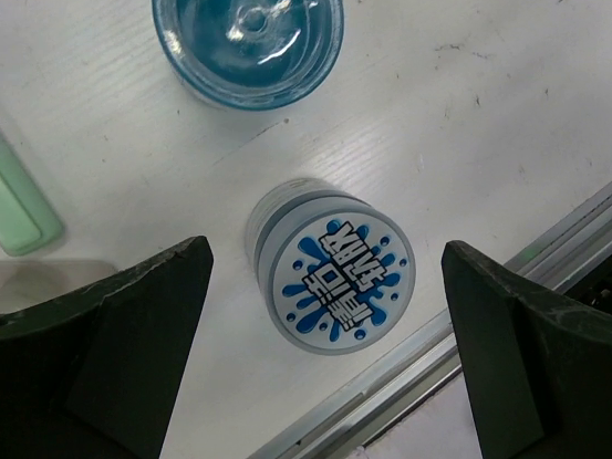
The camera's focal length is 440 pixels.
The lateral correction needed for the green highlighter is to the left.
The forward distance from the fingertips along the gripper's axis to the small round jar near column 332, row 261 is 0.8 cm.
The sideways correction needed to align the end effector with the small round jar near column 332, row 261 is 0.2 cm right.
